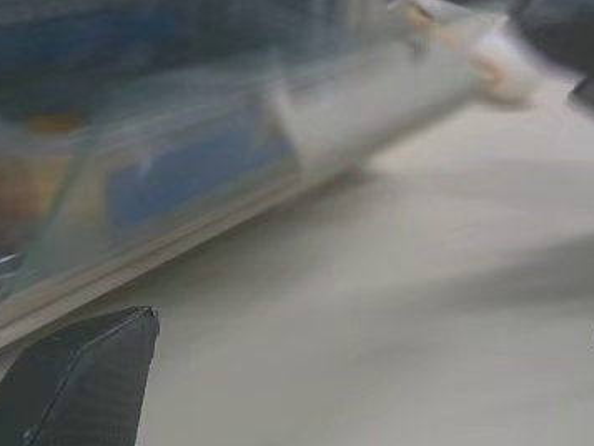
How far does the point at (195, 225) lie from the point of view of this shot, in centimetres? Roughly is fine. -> about 32 centimetres
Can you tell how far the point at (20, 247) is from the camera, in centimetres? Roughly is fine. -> about 26 centimetres
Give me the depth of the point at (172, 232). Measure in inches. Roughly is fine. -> about 12 inches
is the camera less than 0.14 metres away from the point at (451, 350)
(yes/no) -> no
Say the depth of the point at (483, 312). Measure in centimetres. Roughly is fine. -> about 33 centimetres
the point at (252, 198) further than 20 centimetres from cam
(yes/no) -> yes
